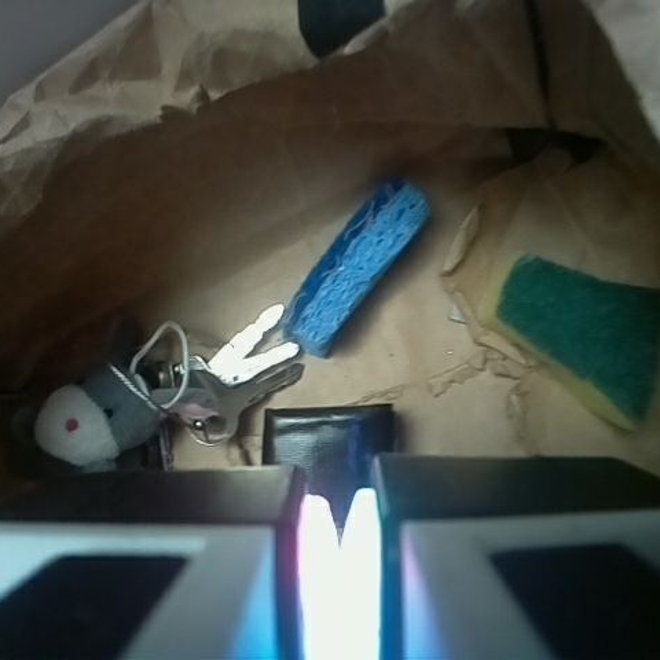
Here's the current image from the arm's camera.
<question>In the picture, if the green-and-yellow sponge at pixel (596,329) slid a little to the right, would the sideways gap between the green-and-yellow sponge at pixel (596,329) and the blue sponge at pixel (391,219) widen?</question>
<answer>yes</answer>
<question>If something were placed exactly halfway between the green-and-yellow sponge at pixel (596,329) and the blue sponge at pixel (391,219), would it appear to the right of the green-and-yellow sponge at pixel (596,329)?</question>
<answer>no</answer>
